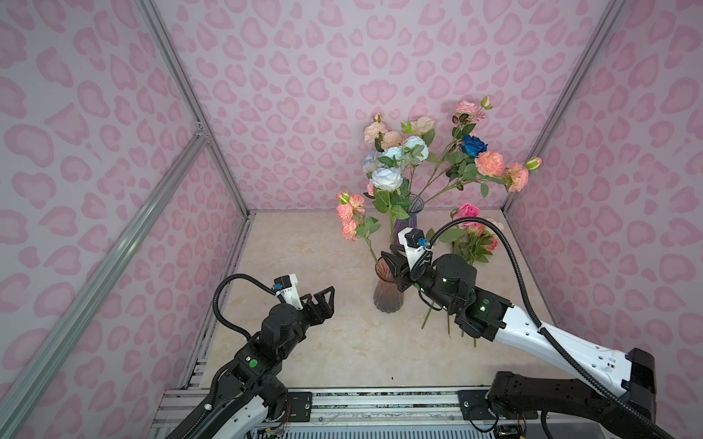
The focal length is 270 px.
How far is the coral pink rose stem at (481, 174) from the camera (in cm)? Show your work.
Opposite edges: (479, 152), (483, 196)
True size ≈ 12.2 cm
Size in the image = √((483 − 479)² + (196 − 152)²) = 44 px
Distance = focal length × true size ÷ size in the image = 270 × 12.2 ÷ 44 = 74.9 cm
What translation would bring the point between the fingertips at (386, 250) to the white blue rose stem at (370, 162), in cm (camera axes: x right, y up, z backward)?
-3.4, 25.4, -14.7
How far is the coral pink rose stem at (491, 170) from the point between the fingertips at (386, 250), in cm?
33.3
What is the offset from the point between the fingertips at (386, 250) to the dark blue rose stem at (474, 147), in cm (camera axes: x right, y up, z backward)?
24.7, 27.6, -7.0
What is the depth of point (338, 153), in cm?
105.2
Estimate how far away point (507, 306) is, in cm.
50.8
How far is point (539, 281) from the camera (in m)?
1.05
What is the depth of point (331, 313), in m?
0.67
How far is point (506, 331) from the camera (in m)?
0.48
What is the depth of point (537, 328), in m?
0.47
